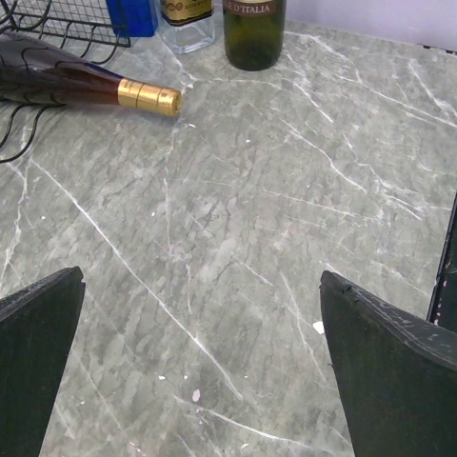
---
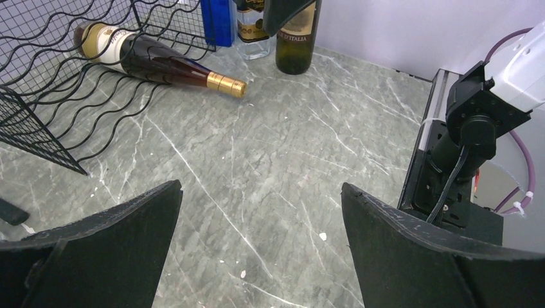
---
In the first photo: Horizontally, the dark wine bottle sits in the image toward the left.
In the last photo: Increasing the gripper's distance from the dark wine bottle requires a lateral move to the right.
